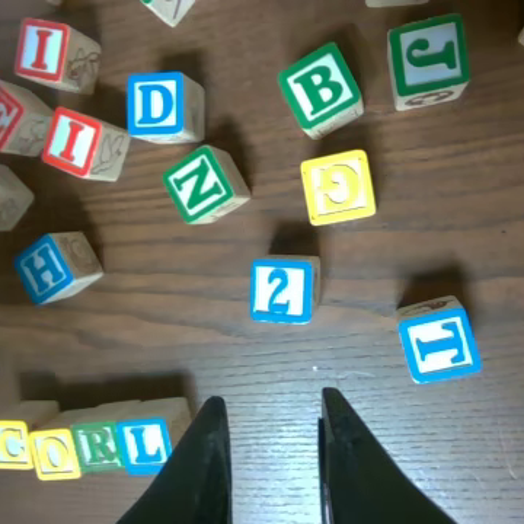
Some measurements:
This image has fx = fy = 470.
> Give the straight-line distance between the yellow block near 338,175 and the tool tip. Use inches.
5.6 inches
> Looking at the gripper, is the green-lettered cube near 428,58 off to its left or its right?
Right
